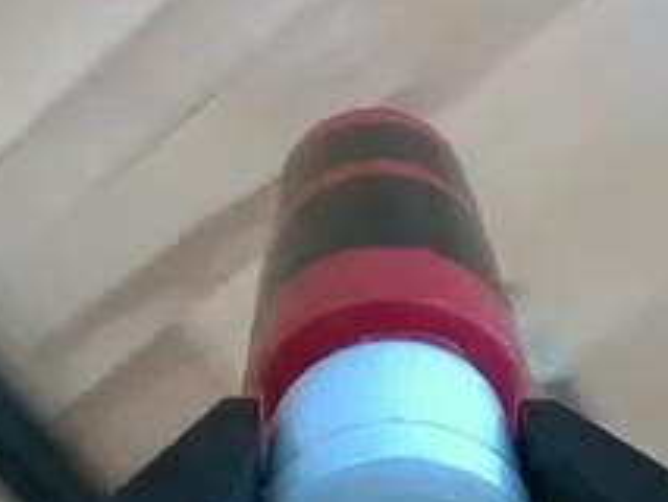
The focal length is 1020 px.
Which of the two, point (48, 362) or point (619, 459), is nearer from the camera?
point (619, 459)

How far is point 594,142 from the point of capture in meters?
0.329

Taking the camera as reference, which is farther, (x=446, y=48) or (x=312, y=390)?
(x=446, y=48)

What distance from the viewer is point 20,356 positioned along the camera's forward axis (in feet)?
1.084

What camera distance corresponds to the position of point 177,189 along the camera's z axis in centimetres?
32.3

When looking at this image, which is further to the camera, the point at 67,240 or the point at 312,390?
the point at 67,240

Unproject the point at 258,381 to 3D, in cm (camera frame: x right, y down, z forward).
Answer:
(-0.8, 1.4, 10.8)

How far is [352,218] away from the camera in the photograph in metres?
0.127

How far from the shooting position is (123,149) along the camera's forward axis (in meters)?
0.320

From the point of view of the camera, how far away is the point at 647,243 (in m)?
0.337

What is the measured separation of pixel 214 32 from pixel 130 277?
3.25 inches

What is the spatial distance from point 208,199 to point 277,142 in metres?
0.028

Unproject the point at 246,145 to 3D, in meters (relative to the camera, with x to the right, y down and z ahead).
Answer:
(-0.028, -0.033, 0.322)

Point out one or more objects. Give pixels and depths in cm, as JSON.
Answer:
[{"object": "red paint bottle", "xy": [371, 290], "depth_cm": 11.0}]

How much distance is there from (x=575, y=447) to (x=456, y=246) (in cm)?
3.8

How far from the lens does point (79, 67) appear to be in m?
0.314

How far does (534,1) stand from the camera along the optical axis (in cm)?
32.0

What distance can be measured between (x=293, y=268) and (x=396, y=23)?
8.35 inches
